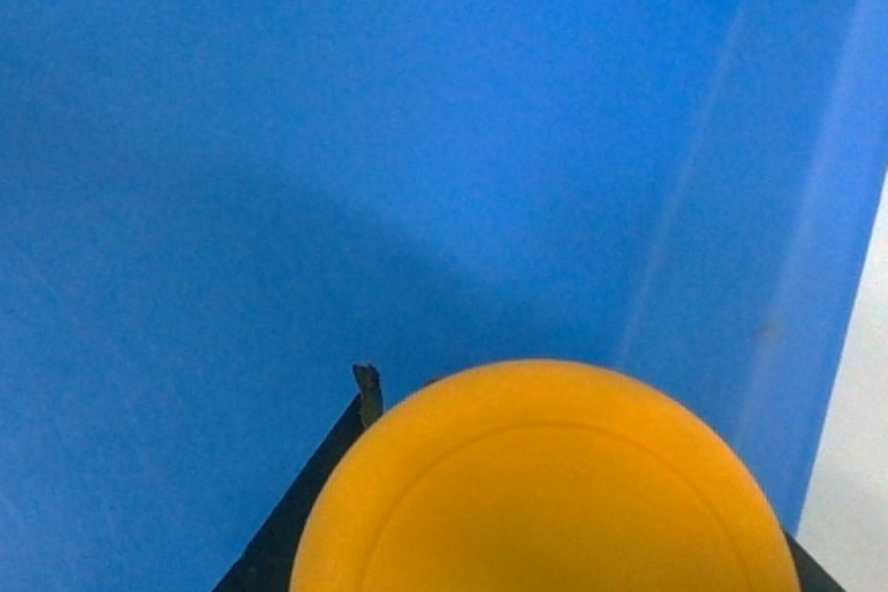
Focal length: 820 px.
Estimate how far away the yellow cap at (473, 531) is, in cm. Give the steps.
Real size: about 4.1 cm
Edge pixels: (305, 531), (781, 531)
Size in pixels = 781 - 305 = 476 px
Depth = focal length * real size / size in pixels = 820 * 4.1 / 476 = 7.1 cm
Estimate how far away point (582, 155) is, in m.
0.16
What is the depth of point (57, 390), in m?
0.12
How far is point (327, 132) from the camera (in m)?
0.15
